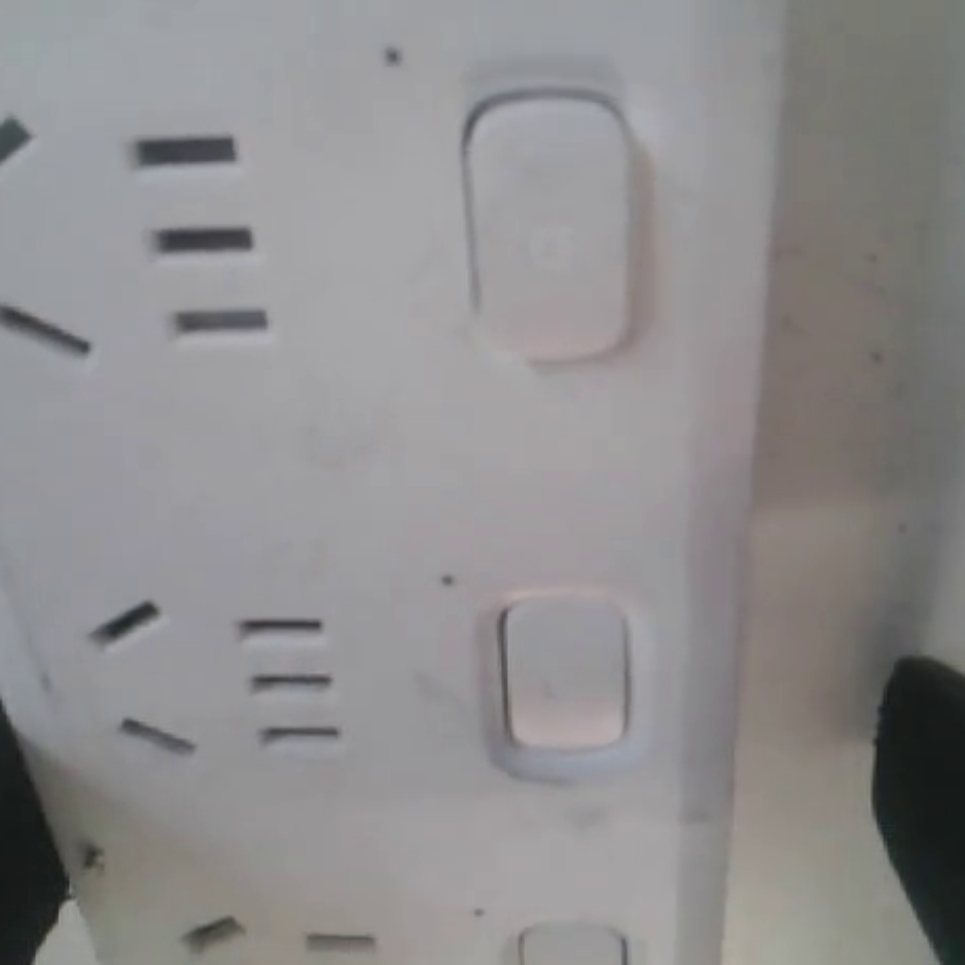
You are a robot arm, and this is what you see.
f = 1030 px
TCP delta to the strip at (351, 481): 0.011m to the left; 0.041m up; 0.025m back
